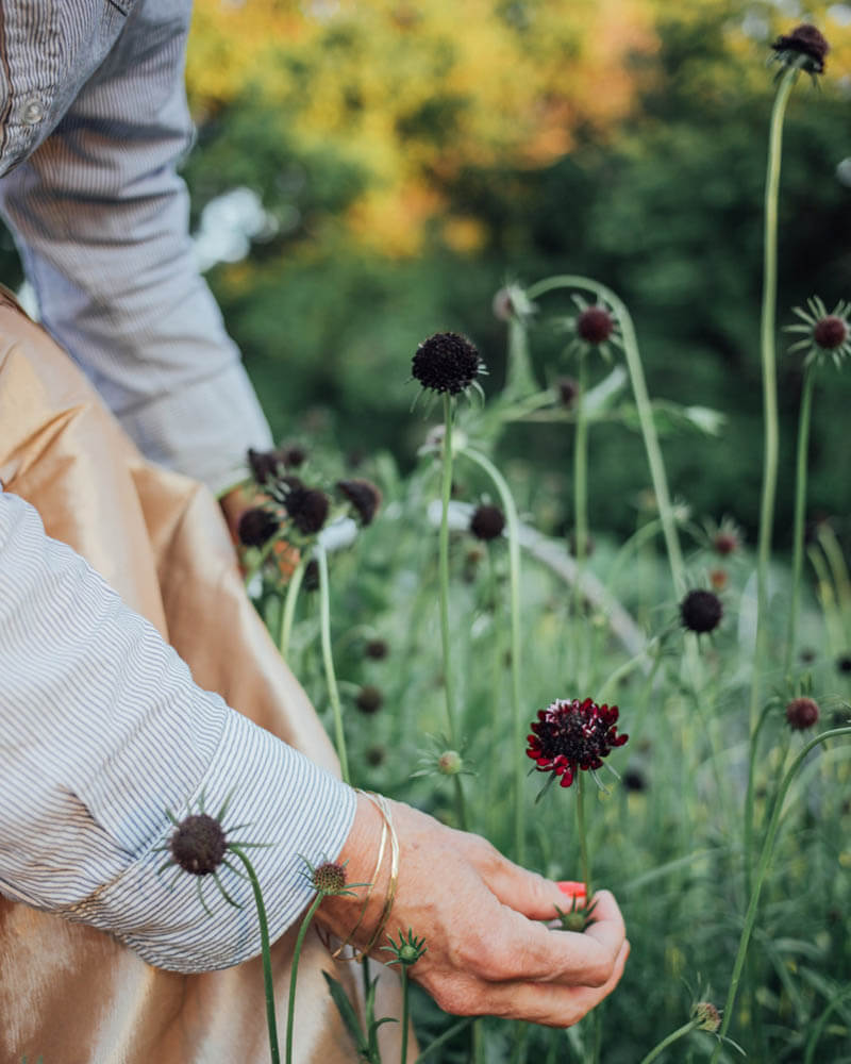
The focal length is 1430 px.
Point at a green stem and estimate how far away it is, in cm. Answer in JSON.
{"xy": [770, 376], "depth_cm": 66.6}
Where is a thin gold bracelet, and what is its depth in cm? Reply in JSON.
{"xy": [369, 890], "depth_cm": 48.8}
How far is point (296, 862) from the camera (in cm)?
48.9
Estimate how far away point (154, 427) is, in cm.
73.4
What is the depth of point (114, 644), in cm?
47.2
